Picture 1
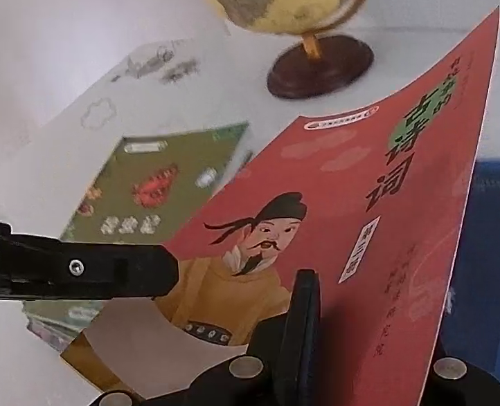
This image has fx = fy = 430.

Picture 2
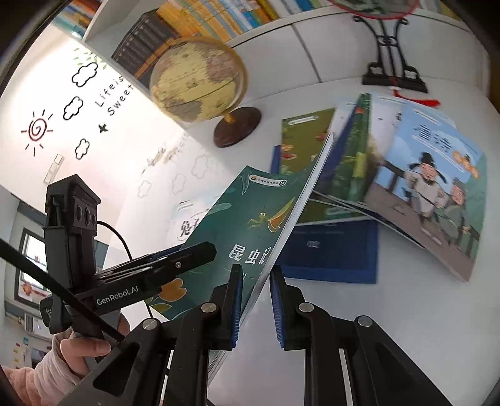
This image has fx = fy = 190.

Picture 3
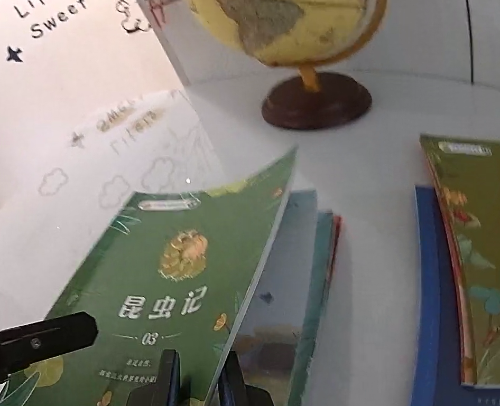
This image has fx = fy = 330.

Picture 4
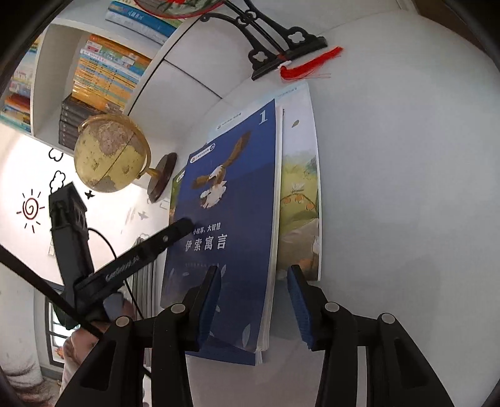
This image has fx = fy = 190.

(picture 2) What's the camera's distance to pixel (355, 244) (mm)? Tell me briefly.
201 mm, roughly.

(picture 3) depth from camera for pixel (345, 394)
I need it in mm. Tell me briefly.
Maybe 153 mm.

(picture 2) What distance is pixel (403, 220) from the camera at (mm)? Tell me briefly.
Roughly 151 mm.

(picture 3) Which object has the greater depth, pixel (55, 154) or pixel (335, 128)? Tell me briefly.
It's pixel (55, 154).

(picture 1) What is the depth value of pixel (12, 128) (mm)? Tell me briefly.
Somewhere near 1459 mm.

